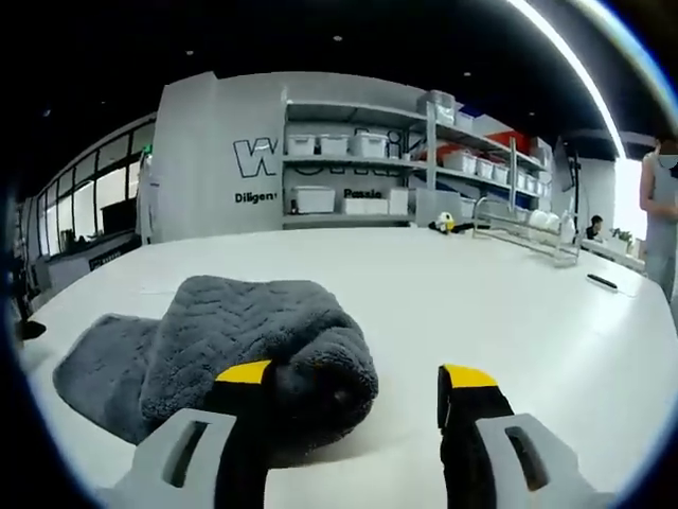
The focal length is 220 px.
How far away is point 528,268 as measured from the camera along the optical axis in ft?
1.537

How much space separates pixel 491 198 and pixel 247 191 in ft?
11.974

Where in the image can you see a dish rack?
(525, 228)

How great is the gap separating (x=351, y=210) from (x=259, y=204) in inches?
42.72

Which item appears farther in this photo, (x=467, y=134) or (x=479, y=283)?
(x=467, y=134)

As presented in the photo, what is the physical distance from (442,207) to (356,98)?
5.812ft

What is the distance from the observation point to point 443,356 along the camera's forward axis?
0.195 metres

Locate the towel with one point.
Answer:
(232,339)

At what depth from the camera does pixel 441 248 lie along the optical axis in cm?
65.0

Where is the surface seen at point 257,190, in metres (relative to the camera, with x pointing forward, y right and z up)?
(2.323, -1.079, 0.852)

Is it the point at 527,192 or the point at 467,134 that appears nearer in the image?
the point at 467,134

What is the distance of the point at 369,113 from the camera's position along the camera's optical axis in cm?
198.5

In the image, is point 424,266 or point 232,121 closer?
point 424,266

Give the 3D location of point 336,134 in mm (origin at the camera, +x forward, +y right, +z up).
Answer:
(2363, -187, 1559)

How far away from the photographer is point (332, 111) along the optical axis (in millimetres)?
1926

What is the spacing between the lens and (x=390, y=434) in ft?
0.387

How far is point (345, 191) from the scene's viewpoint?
8.516 ft

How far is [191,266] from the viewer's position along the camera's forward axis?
0.452m

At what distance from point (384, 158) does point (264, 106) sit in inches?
62.63
